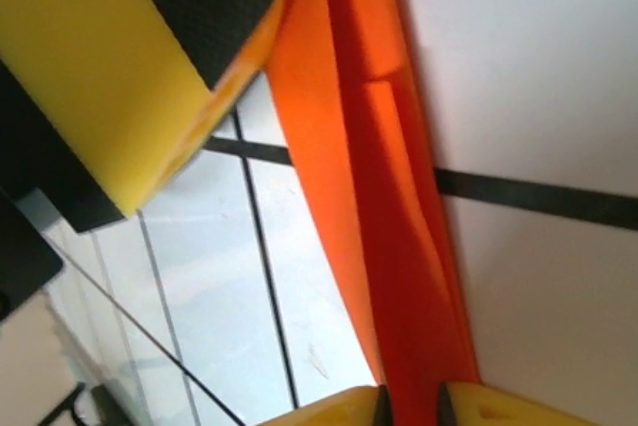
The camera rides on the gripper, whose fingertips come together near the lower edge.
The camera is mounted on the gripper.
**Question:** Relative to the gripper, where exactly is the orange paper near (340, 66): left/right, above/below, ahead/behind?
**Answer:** 12 millimetres to the left / 53 millimetres up / 18 millimetres forward

